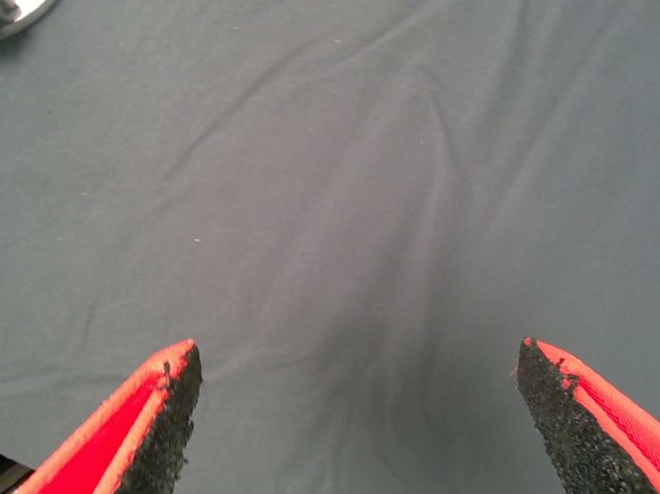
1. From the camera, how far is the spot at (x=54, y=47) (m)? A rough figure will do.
0.22 m
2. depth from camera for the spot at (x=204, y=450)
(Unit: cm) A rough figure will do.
26 cm
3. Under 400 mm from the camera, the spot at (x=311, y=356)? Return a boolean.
true
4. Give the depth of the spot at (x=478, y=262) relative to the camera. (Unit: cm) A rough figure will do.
25 cm
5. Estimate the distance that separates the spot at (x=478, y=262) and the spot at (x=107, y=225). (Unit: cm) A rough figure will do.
21 cm
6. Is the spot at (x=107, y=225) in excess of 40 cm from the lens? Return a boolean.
false
